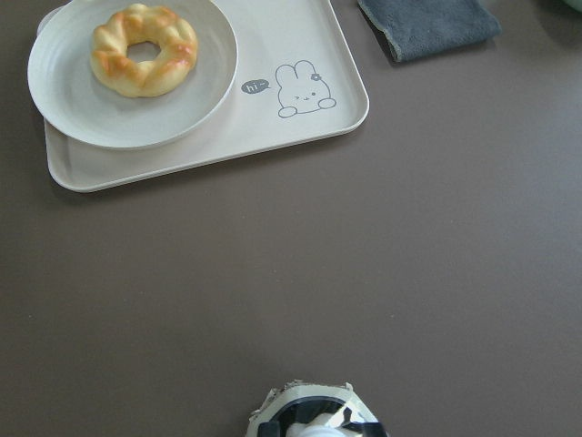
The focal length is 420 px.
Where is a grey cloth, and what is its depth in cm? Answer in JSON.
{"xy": [419, 27], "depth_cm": 45.0}
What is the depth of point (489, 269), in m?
0.371
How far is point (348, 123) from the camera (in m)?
0.416
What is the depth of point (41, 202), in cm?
38.1
